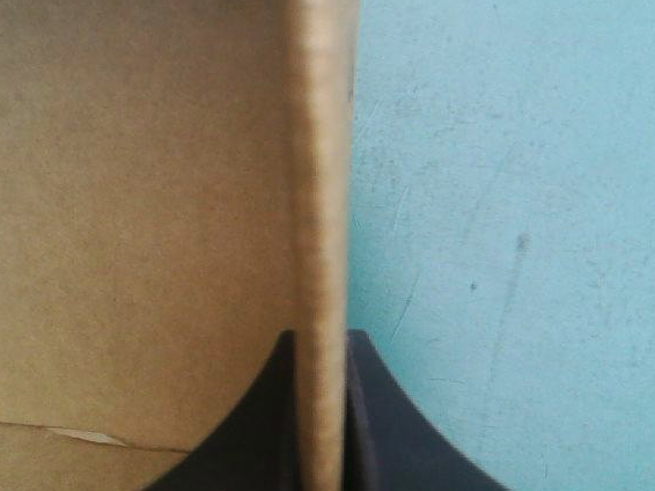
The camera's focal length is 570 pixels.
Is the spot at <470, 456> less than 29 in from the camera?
yes
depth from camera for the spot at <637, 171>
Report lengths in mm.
The camera is 334 mm from the spot at <637, 171>.
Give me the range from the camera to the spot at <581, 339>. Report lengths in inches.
I'd say 12.8 in.
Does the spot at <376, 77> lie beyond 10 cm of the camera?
yes
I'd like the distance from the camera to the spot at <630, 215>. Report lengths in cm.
33.1 cm, roughly.
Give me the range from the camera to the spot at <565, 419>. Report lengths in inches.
12.6 in from the camera.
